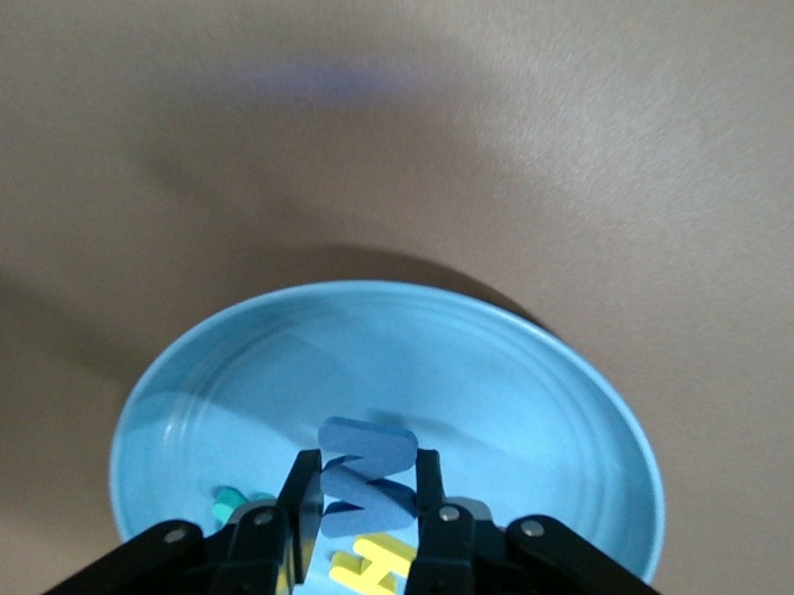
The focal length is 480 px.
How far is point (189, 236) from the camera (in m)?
0.161
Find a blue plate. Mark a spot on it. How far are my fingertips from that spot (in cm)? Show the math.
Where the fingertips would meet: at (367, 474), depth ≈ 16.4 cm
Blue plate: at (534, 434), depth ≈ 17.3 cm
Ahead = object depth − fingertip depth = 17.3 − 16.4 = 0.9 cm
Right of the fingertips ≈ 5.9 cm
Down from the fingertips ≈ -1.1 cm
Distance = √(ahead² + right² + down²) = √(0.9² + 5.9² + (-1.1)²) = 6.1 cm
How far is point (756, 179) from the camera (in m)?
0.142
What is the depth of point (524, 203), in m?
0.149
